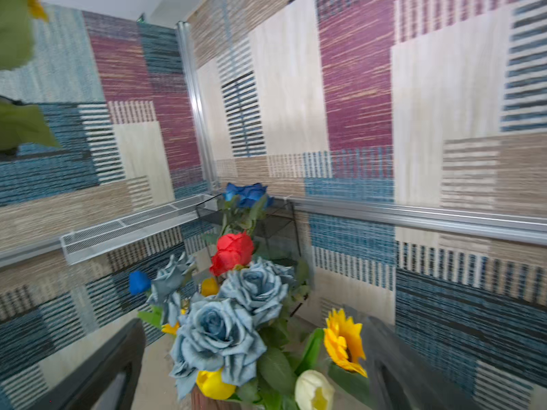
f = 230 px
**Question:** Has pixel (217,139) got more than 33 cm of space between it and the camera? Return a boolean.
**Answer:** True

**Question:** How much farther away does pixel (422,274) sit than pixel (211,341) in cm?
**Answer:** 26.6 cm farther.

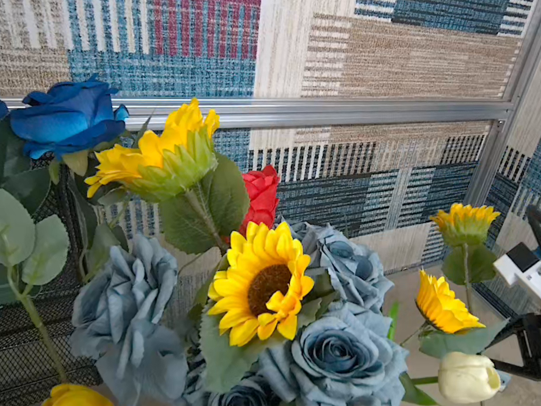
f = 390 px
**Question:** Has pixel (207,163) got more than 50 cm of space between it and the camera? Return a boolean.
**Answer:** False

**Question:** How much farther away does pixel (316,45) sit than pixel (164,366) in cm?
**Answer:** 30.9 cm farther.

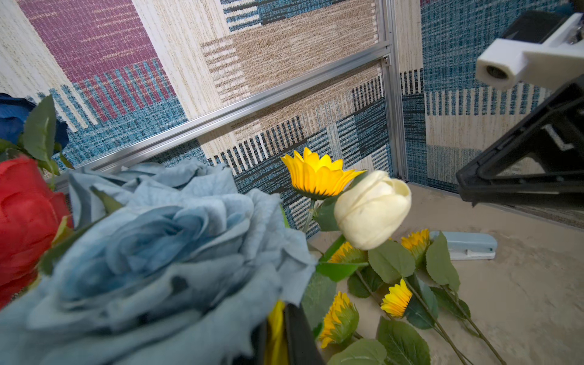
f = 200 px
**Question:** Has pixel (89,127) got more than 18 cm of space between it and the camera? Return a boolean.
**Answer:** True

